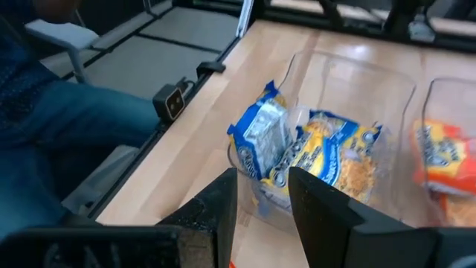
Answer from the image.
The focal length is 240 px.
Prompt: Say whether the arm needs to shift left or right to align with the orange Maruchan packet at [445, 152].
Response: right

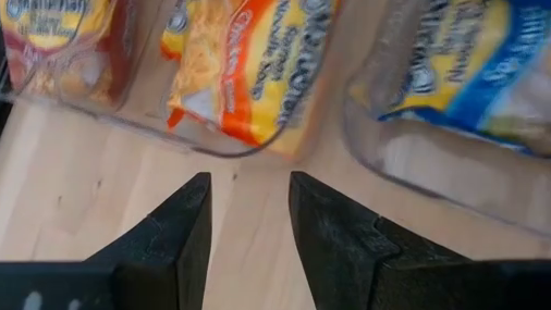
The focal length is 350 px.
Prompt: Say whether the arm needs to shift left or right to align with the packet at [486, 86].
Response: right

